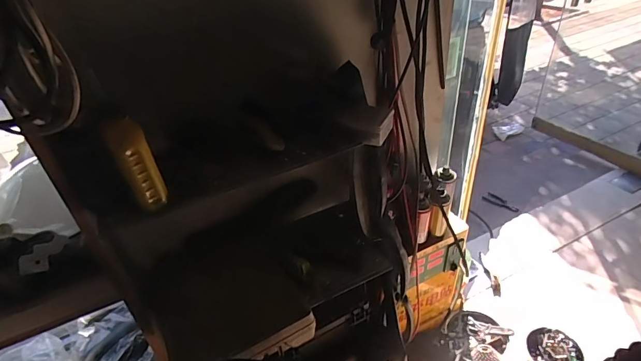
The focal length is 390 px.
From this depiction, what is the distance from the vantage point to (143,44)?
0.960 metres

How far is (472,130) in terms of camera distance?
1.323 m

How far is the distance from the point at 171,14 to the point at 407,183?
0.705m

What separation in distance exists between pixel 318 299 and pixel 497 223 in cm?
157.3

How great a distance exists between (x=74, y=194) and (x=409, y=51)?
67.7 cm

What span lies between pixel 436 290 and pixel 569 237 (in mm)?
1059

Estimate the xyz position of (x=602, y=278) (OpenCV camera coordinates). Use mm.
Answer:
(1238, 430, 1713)

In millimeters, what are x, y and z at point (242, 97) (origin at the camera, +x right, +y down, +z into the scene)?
(-150, -158, 749)

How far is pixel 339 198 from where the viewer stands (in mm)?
1008

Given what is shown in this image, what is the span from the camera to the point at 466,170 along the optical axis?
141.5 centimetres

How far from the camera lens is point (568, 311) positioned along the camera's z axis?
1.609 metres

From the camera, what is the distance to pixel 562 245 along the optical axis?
1.890m

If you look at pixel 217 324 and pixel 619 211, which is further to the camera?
pixel 619 211

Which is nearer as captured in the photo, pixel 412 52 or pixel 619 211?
pixel 412 52

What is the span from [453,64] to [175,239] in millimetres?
912

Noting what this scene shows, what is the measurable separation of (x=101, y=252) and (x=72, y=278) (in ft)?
0.274

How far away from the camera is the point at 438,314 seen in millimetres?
1365

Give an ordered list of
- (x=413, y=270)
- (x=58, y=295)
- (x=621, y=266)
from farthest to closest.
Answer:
(x=621, y=266), (x=413, y=270), (x=58, y=295)

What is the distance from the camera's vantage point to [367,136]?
71.3 cm

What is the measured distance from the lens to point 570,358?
1.395 meters

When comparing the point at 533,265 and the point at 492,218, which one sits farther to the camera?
the point at 492,218

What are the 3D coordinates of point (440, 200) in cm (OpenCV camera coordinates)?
(32.7, 5.4, 106.5)

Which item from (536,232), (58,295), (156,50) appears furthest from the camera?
(536,232)
